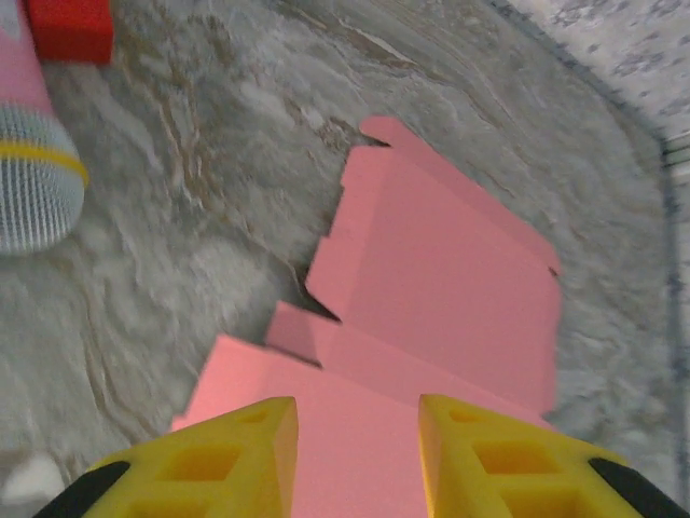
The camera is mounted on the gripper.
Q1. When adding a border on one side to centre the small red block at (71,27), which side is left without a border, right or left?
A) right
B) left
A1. A

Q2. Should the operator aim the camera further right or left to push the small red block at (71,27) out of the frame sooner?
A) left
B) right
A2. B

